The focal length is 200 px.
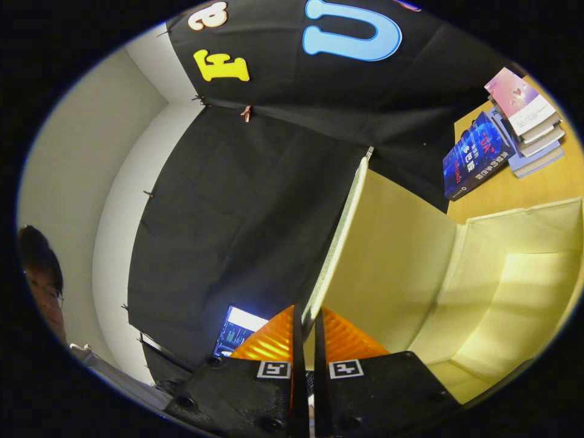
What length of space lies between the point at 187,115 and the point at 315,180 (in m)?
1.739

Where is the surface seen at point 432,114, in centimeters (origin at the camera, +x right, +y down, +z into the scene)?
(59.0, -53.8, 59.1)

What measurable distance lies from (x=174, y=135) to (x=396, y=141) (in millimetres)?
1919

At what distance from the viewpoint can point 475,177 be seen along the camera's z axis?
0.310 metres

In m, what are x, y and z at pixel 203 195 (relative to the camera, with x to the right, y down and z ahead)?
(-0.500, -0.154, 1.044)

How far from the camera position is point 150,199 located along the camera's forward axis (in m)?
1.083

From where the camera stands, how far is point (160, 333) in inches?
35.37

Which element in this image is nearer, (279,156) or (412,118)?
(412,118)

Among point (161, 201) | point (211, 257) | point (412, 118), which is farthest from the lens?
point (161, 201)

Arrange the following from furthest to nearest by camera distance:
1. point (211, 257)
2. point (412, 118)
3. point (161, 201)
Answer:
1. point (161, 201)
2. point (211, 257)
3. point (412, 118)

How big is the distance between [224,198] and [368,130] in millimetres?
853

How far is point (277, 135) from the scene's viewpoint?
1053 mm

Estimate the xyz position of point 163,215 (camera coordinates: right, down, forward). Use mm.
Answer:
(-789, -32, 1041)

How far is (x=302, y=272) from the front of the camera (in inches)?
35.28

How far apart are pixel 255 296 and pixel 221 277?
201mm

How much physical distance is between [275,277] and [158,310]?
0.858 m

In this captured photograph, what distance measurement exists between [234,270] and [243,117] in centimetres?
107.0

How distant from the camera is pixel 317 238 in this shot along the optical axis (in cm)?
91.8

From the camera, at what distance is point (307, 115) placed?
97.9cm

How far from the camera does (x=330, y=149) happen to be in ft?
3.236

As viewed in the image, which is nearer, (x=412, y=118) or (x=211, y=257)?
(x=412, y=118)

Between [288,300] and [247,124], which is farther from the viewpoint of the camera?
[247,124]

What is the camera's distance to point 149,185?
4.861 ft
